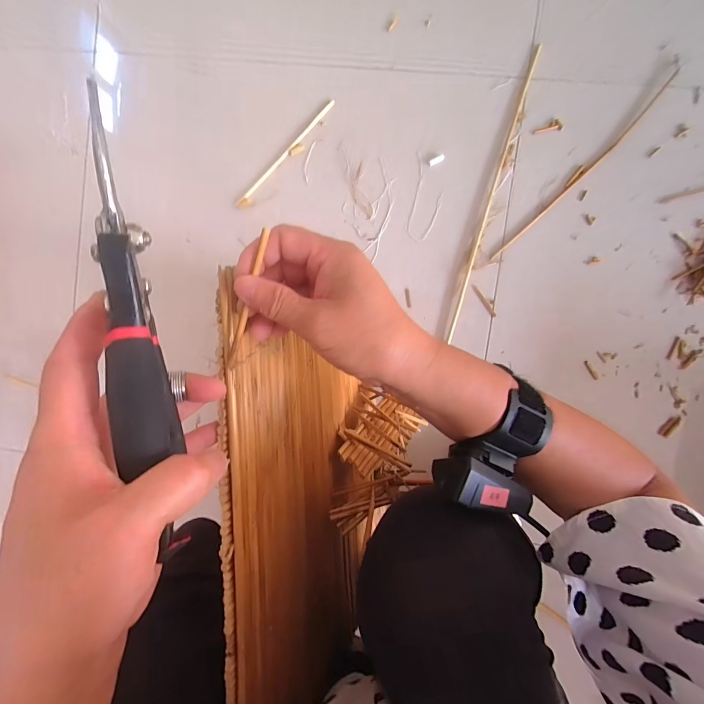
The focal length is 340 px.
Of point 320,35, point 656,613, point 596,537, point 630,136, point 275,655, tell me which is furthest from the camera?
point 320,35

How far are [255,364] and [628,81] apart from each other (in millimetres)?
745

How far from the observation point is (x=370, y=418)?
1.437 feet

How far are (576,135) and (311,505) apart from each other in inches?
26.89

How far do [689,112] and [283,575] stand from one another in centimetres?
83.9

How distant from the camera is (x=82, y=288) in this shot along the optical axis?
0.679m

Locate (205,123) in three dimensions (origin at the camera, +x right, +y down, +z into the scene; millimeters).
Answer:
(-263, -410, 600)

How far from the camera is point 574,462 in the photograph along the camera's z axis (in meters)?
0.231

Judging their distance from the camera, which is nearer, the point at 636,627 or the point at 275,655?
the point at 636,627

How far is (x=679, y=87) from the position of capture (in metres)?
0.515

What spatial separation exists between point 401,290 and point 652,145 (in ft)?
1.468

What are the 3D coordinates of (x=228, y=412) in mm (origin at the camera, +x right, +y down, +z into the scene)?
(-79, 39, 217)

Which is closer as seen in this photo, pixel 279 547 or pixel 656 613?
pixel 656 613

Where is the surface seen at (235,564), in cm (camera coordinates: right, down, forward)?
(-7.8, 14.2, 22.8)

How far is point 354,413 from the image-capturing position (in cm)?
43.9

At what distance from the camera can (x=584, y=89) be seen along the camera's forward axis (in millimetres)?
545

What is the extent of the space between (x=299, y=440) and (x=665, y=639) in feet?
0.849

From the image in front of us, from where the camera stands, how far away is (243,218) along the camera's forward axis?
62.1 centimetres

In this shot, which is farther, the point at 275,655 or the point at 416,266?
the point at 416,266

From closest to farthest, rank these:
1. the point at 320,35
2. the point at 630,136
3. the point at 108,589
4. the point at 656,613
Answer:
the point at 108,589, the point at 656,613, the point at 630,136, the point at 320,35

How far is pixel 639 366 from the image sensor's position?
558 millimetres

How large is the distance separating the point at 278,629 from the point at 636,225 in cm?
72.1

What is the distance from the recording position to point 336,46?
0.588 m
